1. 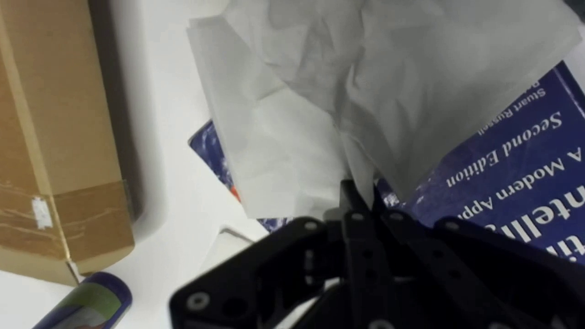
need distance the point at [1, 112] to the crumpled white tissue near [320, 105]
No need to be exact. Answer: The distance is about 18 centimetres.
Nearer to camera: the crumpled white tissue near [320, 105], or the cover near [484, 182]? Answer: The closer one is the crumpled white tissue.
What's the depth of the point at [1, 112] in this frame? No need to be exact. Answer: 19 centimetres, roughly.
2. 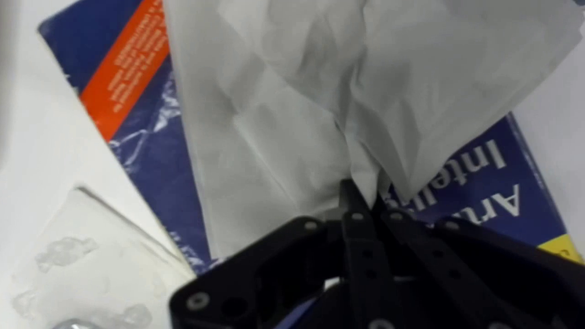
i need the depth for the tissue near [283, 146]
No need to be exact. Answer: About 16 centimetres.
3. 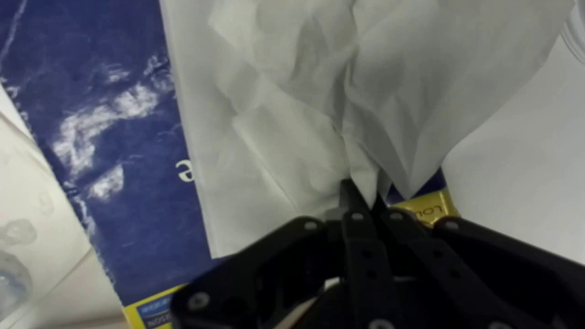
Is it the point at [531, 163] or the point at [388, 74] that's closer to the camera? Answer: Should be the point at [388, 74].
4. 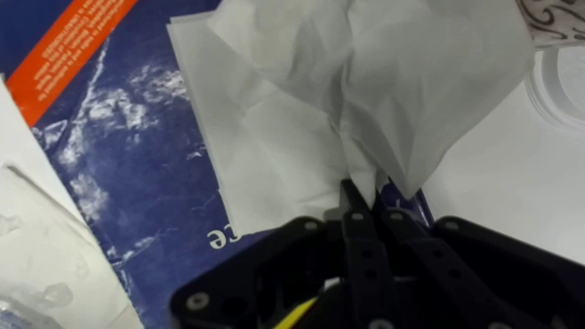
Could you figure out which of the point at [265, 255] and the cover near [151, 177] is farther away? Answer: Looks like the cover near [151, 177].
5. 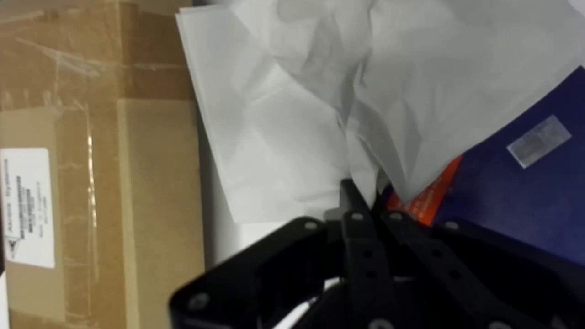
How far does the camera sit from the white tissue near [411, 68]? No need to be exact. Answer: 15 centimetres from the camera.
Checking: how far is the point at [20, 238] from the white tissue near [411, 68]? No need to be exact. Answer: It's about 26 centimetres.
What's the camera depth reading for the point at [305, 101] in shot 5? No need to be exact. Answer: Roughly 16 centimetres from the viewpoint.
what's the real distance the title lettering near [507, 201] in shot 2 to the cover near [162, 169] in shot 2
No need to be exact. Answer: Best guess: 17 centimetres.
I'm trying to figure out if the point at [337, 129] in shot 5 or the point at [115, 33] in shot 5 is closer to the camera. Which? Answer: The point at [337, 129] in shot 5 sits closer.
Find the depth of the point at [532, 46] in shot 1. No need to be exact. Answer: It's about 15 centimetres away.
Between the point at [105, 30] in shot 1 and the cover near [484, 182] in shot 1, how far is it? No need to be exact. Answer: Somewhere around 25 centimetres.
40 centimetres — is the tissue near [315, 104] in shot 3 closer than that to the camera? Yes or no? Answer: yes
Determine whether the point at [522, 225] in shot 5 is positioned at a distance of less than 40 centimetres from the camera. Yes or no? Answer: yes
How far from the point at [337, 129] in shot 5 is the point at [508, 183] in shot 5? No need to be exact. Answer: roughly 9 centimetres
